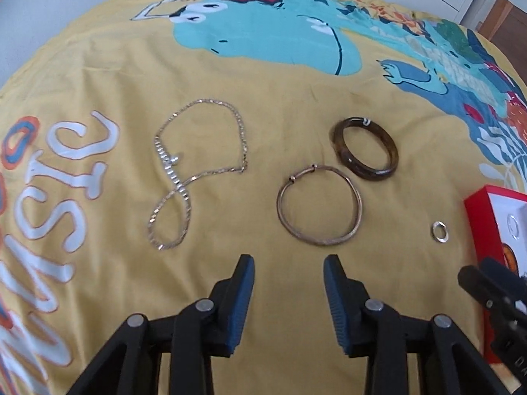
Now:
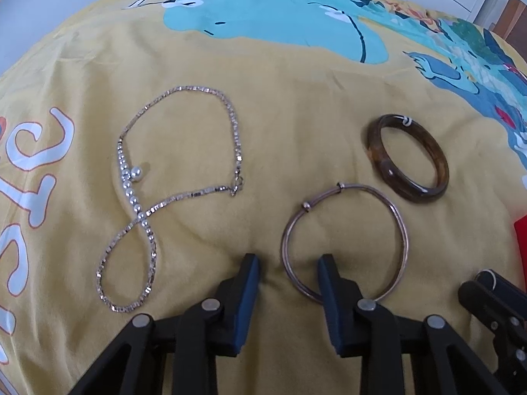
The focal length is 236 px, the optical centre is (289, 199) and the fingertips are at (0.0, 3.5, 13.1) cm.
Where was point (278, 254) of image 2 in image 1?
[274, 208]
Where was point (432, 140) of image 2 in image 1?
[387, 135]
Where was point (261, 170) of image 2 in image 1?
[260, 156]
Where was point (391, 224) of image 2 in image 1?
[349, 193]
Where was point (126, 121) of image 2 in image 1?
[160, 124]
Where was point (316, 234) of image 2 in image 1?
[299, 197]
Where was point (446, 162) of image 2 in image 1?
[397, 151]
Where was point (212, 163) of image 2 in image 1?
[226, 152]
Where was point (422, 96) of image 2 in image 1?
[385, 100]
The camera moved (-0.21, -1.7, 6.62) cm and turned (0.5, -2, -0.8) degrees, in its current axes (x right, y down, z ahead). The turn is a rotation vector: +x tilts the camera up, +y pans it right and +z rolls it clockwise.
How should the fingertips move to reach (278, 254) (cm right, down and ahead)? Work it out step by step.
Match in image 1: (274, 208)
Lens distortion: small
Without the rotation = (274, 208) rotated by (-0.5, 2, 0.8) degrees = (282, 210)
Disparity in y = 210 - 254 = -44 px
Pixels from centre = 210 - 199 = 11 px
Depth = (focal length × move down - pixels from centre × move ahead) / disparity = (236 × (-1.7) - 11 × 6.62) / (-44) = (-401.2 - 72.82) / (-44) = -474.02 / (-44) = 10.8 cm
Right of the camera = (x - centre x) × depth / focal length = (278 - 289) × 10.8 / 236 = -0.5 cm
Down from the camera = (y - centre y) × depth / focal length = (254 - 199) × 10.8 / 236 = 2.5 cm
Offset = (right, down, depth) - fingertips = (-0.5, 2.5, 10.8) - (0.0, 3.5, 13.1) = (-0.5, -1.0, -2.3) cm
Between the fingers? maybe
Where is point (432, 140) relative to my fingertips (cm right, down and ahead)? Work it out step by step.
Match in image 1: (387, 135)
Lens distortion: too large to triangulate
Depth ≈ 16.6 cm
Right of the camera ≈ 12.0 cm
Down from the camera ≈ -4.9 cm
Offset = (right, down, depth) - fingertips = (12.0, -4.9, 16.6) - (0.0, 3.5, 13.1) = (12.0, -8.4, 3.5) cm
Between the fingers? no
